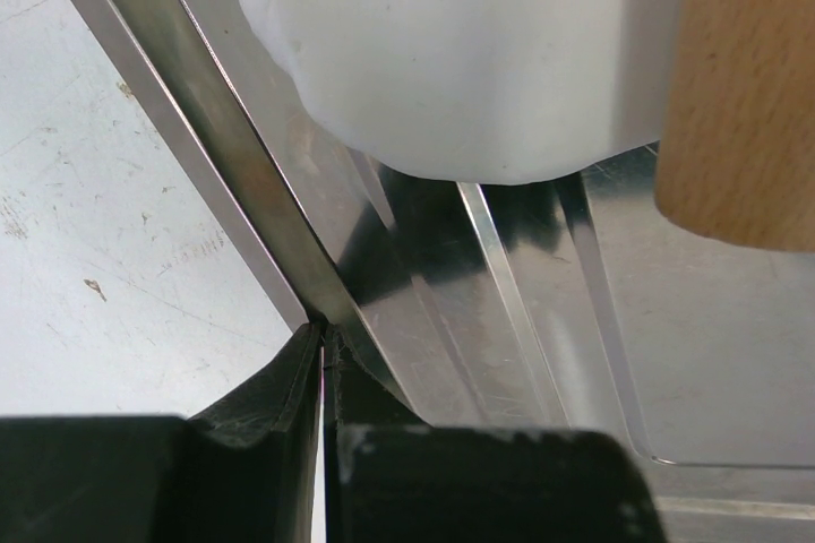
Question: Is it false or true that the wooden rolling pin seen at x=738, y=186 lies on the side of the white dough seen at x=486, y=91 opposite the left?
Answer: True.

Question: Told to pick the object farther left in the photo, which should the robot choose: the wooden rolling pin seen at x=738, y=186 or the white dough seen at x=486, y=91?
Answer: The white dough.

